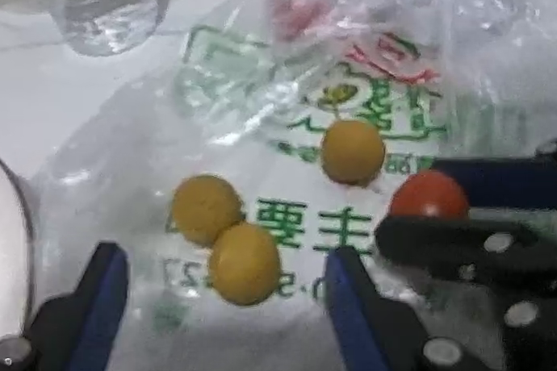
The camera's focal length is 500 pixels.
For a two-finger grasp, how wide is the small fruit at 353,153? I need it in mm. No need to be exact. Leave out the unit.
27
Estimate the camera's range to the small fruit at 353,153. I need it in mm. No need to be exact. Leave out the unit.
188
